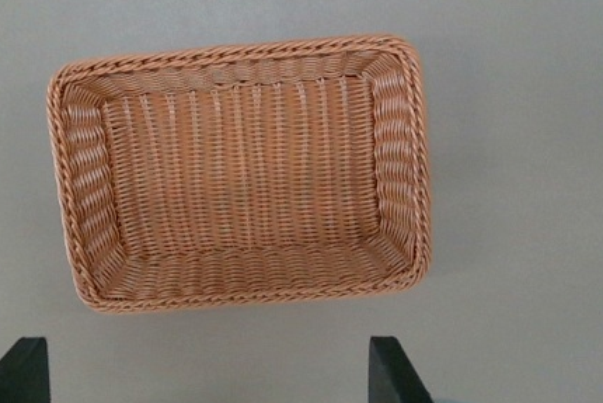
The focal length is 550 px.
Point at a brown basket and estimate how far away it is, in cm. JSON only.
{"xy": [229, 173], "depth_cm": 55.6}
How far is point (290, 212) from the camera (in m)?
0.560
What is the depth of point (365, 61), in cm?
50.9
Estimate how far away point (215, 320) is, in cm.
57.6
